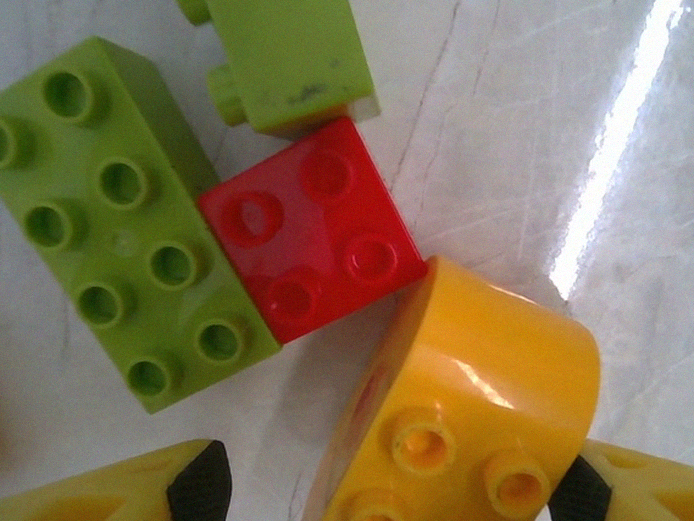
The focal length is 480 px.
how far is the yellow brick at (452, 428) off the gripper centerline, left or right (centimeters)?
1.0 cm to the right.
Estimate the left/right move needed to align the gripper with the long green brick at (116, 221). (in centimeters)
4.9 cm to the left.
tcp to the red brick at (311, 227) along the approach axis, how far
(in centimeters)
1.4 cm.
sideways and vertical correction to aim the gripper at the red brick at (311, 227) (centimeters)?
1.4 cm to the left; 4.4 cm up.
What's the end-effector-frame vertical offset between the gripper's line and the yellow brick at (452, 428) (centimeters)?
2.1 cm up.
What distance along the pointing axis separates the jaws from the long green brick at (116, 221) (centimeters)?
1.4 cm.
